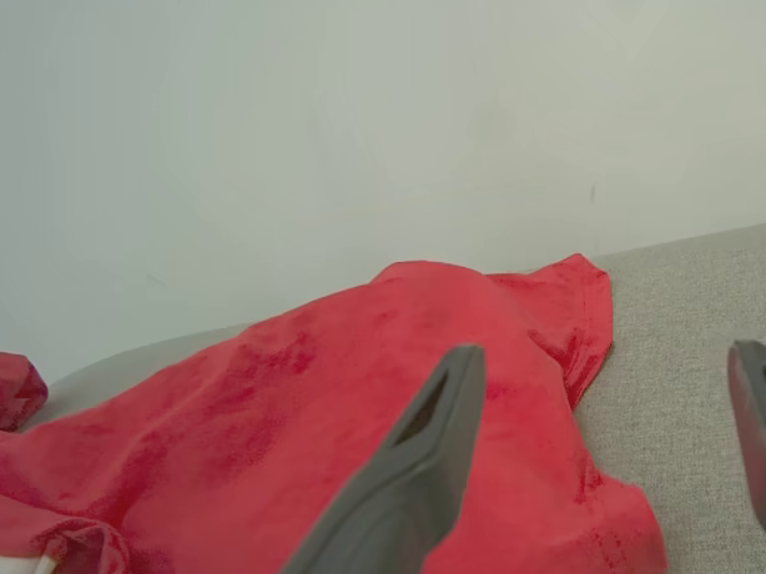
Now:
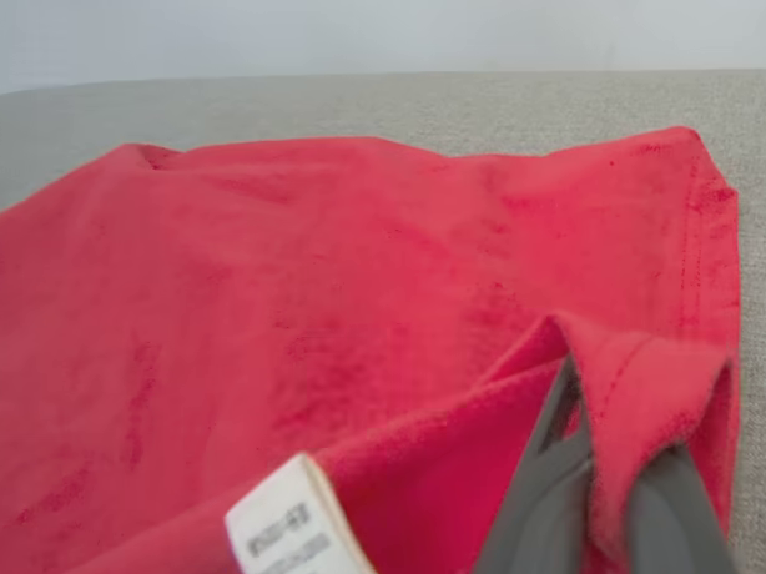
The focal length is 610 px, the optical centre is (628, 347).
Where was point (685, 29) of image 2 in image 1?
[649, 219]
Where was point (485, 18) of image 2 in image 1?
[500, 236]
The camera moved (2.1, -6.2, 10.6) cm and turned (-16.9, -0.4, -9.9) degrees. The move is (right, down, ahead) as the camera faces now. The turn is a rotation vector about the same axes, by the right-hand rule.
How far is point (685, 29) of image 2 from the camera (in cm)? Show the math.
In image 1: (649, 219)
Lens distortion: small
Corrected for the turn = (649, 219) rotated by (16.9, 0.4, 9.9) degrees = (697, 20)
Parallax in x = 697 - 685 = 12 px
Pixels from centre = 697 - 628 = 69 px
Depth = (focal length * move right - pixels from centre * move ahead) / parallax = (610 * 2.1 - 69 * 10.6) / 12 = (1281 - 731.4) / 12 = 549.6 / 12 = 45.8 cm
